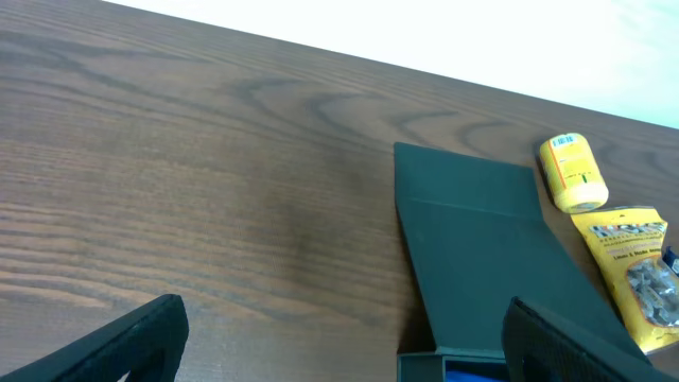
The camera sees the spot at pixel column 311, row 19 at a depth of 17.5 in.
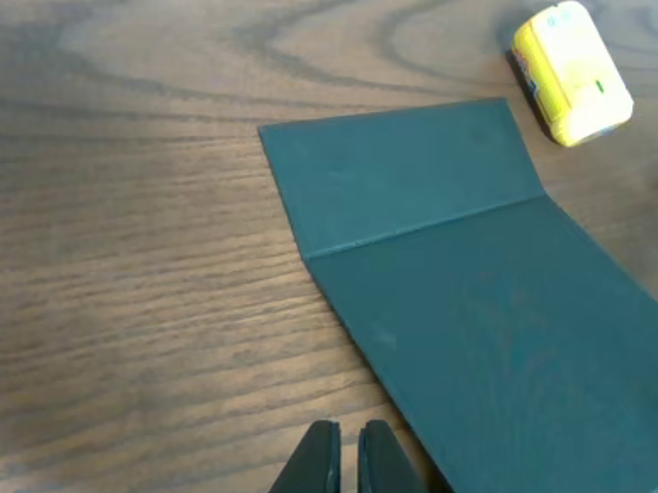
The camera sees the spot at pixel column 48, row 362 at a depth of 9.0 in.
